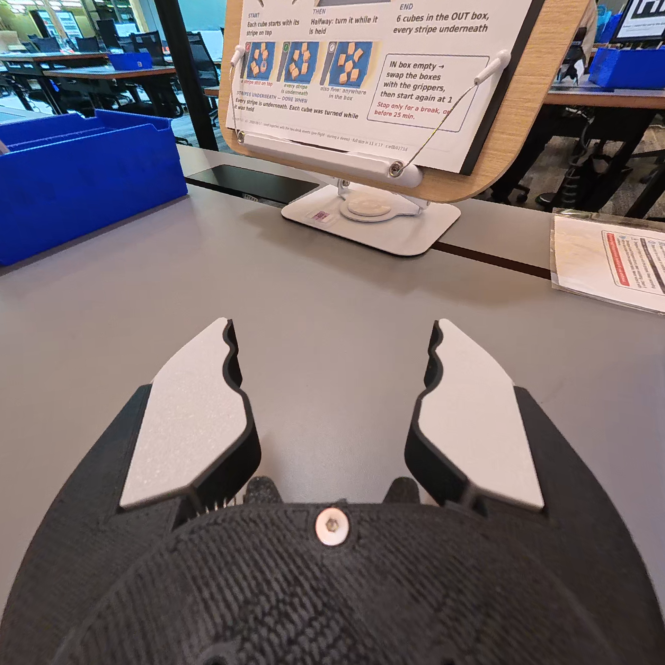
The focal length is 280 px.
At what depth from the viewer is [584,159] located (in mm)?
1426

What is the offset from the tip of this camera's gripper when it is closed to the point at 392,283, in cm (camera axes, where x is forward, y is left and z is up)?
(14.8, -6.2, 4.4)

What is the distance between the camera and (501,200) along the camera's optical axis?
1816 millimetres

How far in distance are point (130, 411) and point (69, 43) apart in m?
6.21

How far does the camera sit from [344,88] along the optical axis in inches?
9.88

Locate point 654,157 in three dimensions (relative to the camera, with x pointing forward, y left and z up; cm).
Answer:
(252.1, -290.6, 158.5)

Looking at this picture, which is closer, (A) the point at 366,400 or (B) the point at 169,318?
(A) the point at 366,400

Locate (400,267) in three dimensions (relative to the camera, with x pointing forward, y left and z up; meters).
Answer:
(0.312, -0.076, 0.073)

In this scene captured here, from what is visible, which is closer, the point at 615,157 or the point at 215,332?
the point at 215,332

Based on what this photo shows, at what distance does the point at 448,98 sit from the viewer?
21.0 centimetres

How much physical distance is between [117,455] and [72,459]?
0.16 metres

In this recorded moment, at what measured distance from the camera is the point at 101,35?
392.0 cm

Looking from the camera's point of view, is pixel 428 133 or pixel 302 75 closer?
pixel 428 133

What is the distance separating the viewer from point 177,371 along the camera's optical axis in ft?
0.30

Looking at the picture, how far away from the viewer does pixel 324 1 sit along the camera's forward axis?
246 mm

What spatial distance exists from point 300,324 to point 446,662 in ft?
0.74

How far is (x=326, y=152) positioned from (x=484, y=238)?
226mm

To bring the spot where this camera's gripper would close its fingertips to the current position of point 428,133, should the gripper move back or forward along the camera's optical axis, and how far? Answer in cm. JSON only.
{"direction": "forward", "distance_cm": 7.6}

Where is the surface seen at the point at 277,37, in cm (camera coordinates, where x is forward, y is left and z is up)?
(27.8, 5.5, 29.4)

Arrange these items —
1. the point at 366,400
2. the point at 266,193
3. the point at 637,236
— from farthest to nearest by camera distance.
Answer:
the point at 266,193 > the point at 637,236 > the point at 366,400

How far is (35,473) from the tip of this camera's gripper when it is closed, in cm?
20.4

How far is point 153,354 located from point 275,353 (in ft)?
0.34

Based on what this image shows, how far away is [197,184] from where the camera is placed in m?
0.53

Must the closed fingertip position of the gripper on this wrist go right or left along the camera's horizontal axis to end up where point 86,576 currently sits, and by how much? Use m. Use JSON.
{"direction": "left", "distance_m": 0.042}

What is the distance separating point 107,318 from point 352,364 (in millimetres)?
237

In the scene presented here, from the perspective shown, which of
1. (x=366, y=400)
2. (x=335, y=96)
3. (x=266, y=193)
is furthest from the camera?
(x=266, y=193)

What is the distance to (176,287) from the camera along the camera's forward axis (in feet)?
0.97
